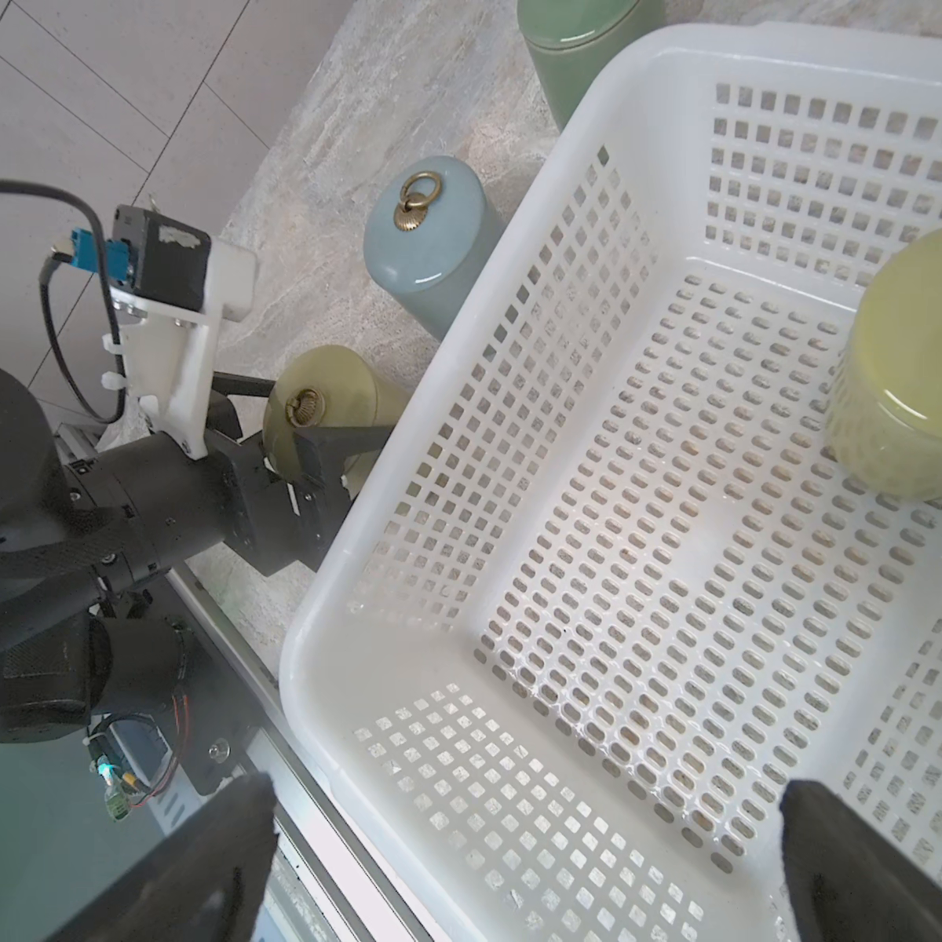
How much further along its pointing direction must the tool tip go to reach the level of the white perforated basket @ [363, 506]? 166 mm
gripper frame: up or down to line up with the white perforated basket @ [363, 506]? down
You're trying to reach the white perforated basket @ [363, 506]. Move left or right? left
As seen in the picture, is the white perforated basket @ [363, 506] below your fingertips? no
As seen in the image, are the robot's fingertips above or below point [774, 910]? above
